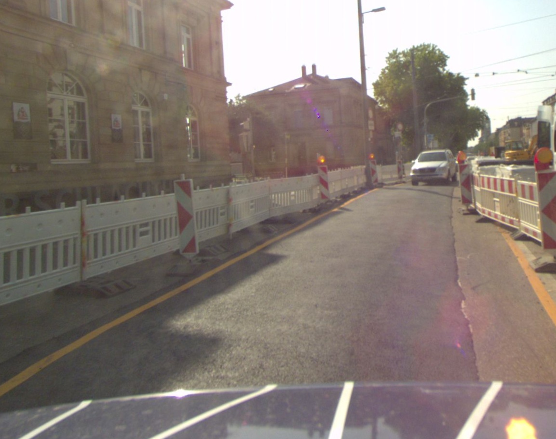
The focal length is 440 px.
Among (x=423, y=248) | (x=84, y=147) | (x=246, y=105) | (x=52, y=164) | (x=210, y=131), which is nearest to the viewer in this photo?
(x=423, y=248)

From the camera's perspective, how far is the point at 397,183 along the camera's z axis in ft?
77.9

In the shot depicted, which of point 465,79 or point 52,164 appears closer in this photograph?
point 52,164

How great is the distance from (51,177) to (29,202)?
1.31 m

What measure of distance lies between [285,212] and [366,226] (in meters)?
2.47

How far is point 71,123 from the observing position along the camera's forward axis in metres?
14.9

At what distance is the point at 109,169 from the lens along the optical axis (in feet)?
52.3

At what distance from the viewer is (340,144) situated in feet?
158

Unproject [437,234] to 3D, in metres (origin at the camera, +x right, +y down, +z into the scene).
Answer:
(3.51, 0.35, 9.17)

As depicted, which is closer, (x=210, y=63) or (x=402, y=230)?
(x=402, y=230)

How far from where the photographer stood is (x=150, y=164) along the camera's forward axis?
17787 millimetres

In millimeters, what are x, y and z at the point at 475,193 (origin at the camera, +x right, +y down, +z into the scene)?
(5173, -646, 10691)

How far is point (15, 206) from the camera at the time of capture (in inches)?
490

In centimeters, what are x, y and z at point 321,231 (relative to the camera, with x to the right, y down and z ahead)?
(100, 25, 940)

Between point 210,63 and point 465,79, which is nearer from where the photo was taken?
point 210,63

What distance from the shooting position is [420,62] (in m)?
52.2

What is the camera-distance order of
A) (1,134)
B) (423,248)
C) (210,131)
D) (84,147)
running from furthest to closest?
1. (210,131)
2. (84,147)
3. (1,134)
4. (423,248)

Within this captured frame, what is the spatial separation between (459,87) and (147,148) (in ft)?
159

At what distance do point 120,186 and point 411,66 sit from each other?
1853 inches

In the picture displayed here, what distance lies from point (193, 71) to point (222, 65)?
255cm

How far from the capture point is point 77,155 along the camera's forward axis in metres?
15.6

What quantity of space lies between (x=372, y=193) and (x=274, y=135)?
30.3 m

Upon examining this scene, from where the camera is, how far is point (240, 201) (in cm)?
927
